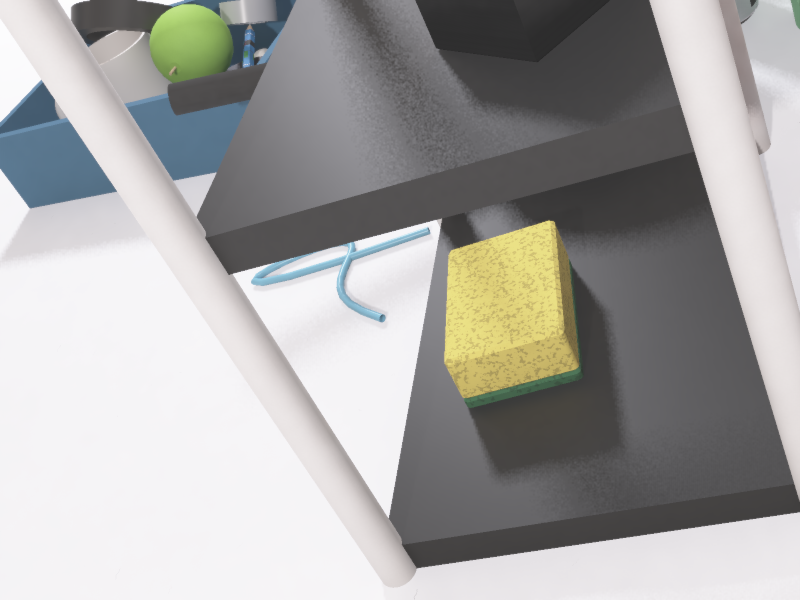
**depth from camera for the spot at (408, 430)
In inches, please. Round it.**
22 inches

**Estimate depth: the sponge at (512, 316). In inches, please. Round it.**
21 inches

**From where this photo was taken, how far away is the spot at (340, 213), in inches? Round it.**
15 inches

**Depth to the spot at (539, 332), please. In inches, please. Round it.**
20 inches

